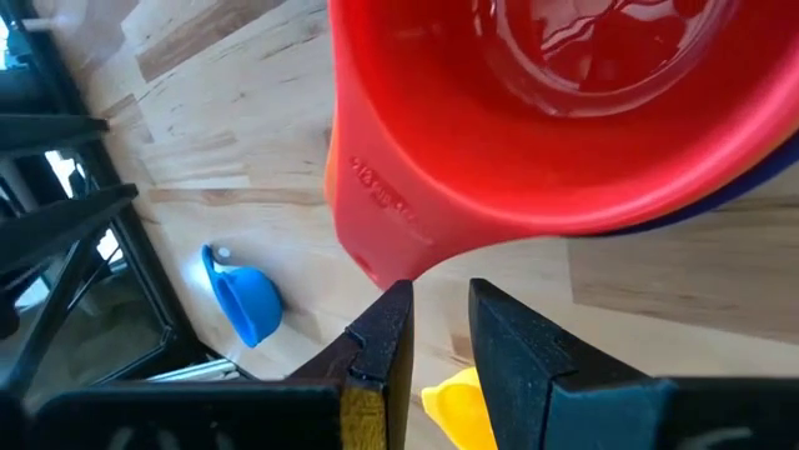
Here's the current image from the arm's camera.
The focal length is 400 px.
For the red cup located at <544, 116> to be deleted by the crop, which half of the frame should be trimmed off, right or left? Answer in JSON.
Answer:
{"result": "right"}
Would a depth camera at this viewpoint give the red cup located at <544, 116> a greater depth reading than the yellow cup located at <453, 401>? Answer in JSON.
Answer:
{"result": "no"}
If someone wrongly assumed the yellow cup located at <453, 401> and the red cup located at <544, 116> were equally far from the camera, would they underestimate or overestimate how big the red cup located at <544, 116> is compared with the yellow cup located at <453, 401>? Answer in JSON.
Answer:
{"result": "overestimate"}
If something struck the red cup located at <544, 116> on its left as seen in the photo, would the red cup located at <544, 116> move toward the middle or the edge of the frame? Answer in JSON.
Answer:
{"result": "the edge"}
